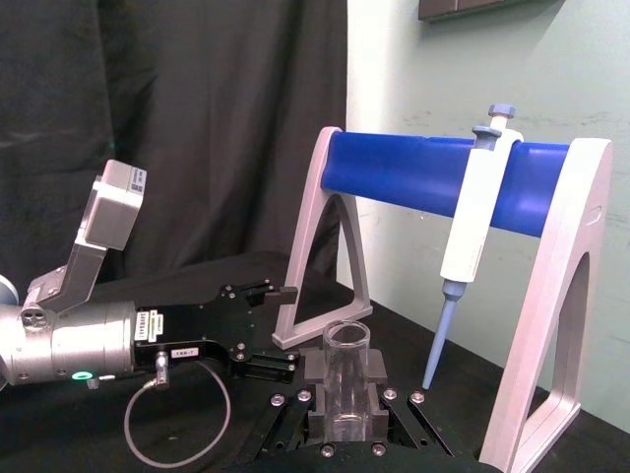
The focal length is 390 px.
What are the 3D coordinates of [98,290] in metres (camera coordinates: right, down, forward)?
(-0.378, 0.093, 0.677)

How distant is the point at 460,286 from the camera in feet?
1.007

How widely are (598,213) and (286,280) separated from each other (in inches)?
13.46

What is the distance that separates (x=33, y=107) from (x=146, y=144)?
17.7 cm

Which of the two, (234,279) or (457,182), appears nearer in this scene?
(457,182)

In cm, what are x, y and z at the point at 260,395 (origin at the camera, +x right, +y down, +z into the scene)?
(-5.9, 17.4, 42.4)

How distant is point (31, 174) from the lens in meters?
0.617

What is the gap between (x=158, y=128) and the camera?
28.38 inches

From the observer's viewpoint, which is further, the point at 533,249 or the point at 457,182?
the point at 533,249

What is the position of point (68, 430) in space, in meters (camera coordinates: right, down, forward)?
(-0.242, 0.190, 0.378)

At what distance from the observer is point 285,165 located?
85.1cm

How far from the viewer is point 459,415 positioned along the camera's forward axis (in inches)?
16.10

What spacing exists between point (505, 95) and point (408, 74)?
23.0cm

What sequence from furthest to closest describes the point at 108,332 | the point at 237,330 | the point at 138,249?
the point at 138,249, the point at 237,330, the point at 108,332

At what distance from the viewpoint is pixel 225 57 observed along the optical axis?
2.369ft

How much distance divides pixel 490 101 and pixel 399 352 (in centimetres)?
49.6

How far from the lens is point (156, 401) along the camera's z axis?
16.24 inches

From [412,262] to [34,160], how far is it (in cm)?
80.5

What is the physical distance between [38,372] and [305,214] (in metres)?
0.305

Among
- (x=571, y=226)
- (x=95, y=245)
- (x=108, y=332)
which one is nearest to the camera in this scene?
(x=95, y=245)

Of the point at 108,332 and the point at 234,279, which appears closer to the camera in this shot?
the point at 108,332

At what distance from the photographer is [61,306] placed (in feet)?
0.866

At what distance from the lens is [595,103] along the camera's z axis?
0.583 meters
